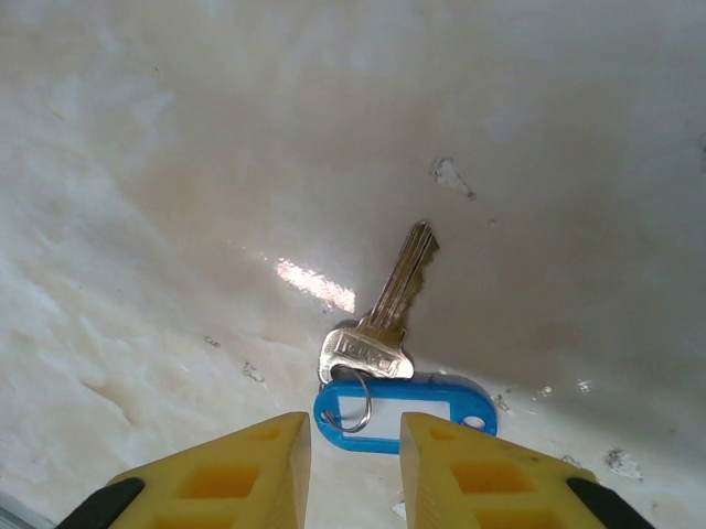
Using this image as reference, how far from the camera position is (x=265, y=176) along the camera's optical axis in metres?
0.111

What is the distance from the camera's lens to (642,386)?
0.322 ft

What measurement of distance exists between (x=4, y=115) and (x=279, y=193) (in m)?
0.094

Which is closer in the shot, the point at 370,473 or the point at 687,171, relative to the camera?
the point at 687,171

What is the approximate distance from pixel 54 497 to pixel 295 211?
174 millimetres

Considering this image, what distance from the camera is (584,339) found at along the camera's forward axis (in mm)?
99

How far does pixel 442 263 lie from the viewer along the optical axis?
4.09 inches

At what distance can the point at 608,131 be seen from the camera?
0.282ft

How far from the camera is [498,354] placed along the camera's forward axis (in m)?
0.106

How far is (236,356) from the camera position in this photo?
131 millimetres

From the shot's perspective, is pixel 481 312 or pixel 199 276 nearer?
pixel 481 312

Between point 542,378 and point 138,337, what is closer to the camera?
point 542,378

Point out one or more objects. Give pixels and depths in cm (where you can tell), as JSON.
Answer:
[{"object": "blue tag", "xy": [441, 411]}, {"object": "keys", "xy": [389, 309], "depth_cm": 11.1}]

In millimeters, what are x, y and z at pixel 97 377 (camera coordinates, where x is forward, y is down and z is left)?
(152, 38, 91)

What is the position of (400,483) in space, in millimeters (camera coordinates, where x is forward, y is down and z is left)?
(126, 62, -14)

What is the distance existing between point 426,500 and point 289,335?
0.221 feet

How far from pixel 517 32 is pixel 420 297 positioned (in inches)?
2.39

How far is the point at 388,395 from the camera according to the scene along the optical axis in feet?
0.380
